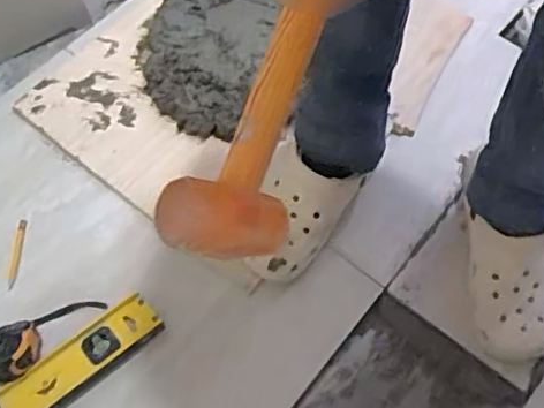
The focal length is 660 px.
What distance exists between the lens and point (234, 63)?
3.036ft

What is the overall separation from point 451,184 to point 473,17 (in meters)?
0.317

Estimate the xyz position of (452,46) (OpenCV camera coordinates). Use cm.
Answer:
(27.9, -24.3, 101.8)

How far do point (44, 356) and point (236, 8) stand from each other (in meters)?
0.562

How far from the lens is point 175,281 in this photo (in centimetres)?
81.2

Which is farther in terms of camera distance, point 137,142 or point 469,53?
point 469,53

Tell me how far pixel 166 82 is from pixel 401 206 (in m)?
0.373

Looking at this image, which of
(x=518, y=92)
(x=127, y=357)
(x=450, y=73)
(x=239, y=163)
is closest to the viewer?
(x=239, y=163)

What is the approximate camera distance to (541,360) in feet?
2.591

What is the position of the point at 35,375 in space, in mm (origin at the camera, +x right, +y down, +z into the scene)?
(-269, 194, 754)

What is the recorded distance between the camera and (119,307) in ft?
2.616

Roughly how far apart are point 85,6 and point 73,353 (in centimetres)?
59.3

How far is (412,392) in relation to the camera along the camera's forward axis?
0.787 metres

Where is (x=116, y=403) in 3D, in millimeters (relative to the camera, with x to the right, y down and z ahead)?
(-171, 220, 738)

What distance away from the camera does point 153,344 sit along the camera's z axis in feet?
2.537

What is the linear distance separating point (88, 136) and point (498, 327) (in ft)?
1.933

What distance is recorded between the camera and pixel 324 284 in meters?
0.832

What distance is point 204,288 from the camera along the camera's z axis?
80.8 cm

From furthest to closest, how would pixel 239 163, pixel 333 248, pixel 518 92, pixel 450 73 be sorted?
pixel 450 73
pixel 333 248
pixel 518 92
pixel 239 163

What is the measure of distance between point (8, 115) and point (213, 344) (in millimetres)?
467

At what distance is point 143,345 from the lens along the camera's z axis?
77.2cm

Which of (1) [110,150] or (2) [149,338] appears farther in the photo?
(1) [110,150]

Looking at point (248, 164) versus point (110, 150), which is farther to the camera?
point (110, 150)
